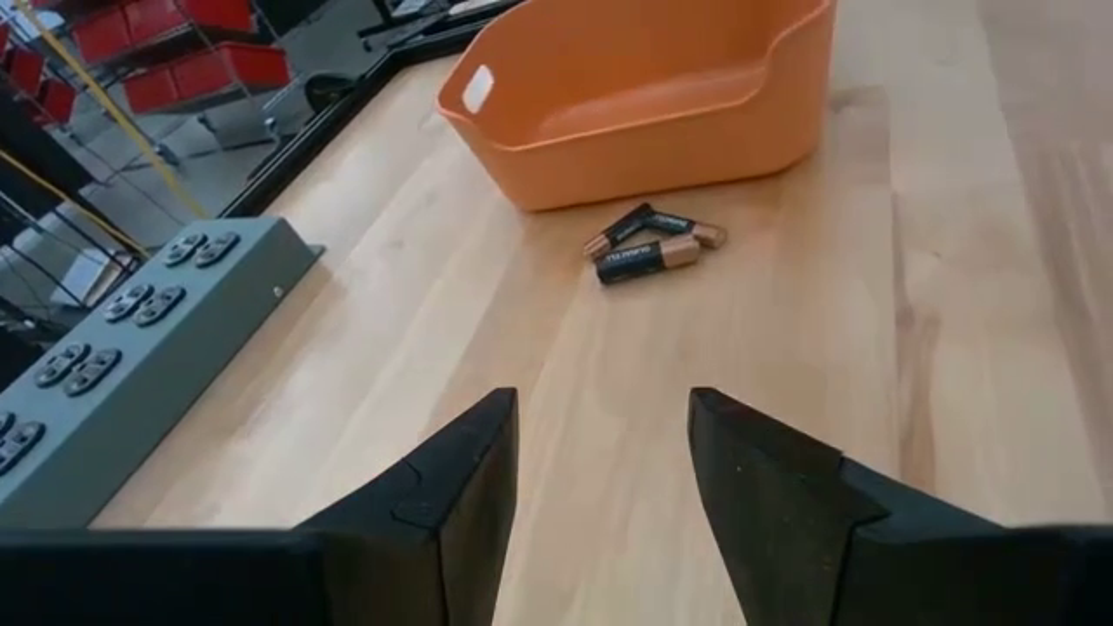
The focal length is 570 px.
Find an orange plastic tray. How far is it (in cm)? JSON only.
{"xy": [616, 98], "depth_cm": 38.8}
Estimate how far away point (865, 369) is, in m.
0.199
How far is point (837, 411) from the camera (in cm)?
19.2
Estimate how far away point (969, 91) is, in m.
0.279
